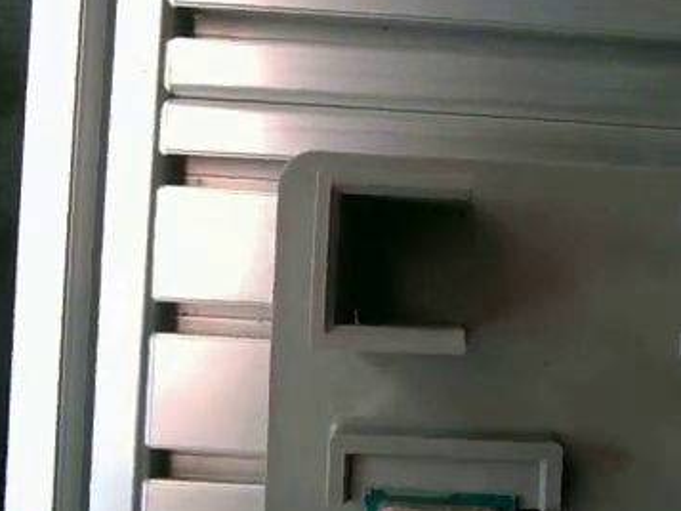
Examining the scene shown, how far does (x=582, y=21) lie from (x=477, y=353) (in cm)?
9.5

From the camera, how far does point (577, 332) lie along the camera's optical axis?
19.4cm

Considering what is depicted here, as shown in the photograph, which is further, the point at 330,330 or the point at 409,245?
the point at 409,245

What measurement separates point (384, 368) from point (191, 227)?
0.212ft

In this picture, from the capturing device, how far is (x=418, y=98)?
0.679 feet

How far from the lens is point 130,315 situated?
212mm

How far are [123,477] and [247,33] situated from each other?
4.98 inches

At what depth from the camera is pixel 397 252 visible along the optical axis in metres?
0.199

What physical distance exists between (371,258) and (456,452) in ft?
0.178

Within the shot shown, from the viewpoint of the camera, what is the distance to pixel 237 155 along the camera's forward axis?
21.0 centimetres

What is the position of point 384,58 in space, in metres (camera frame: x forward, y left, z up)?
(0.208, -0.012, 0.054)

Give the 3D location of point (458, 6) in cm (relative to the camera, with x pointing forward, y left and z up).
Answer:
(20.5, -3.2, 6.8)

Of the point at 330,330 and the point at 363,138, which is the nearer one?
the point at 330,330

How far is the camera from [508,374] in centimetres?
19.6

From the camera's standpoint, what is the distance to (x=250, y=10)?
210 mm

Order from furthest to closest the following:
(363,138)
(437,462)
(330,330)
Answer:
(363,138), (437,462), (330,330)

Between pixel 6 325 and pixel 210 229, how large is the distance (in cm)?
98.7

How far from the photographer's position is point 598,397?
193 mm

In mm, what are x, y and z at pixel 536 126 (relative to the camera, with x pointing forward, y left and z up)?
(204, -54, 35)

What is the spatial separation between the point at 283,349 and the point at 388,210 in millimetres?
46

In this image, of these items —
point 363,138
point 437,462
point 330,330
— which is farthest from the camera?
point 363,138

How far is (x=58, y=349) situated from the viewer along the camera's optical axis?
0.212 m

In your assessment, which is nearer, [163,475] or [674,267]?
[674,267]
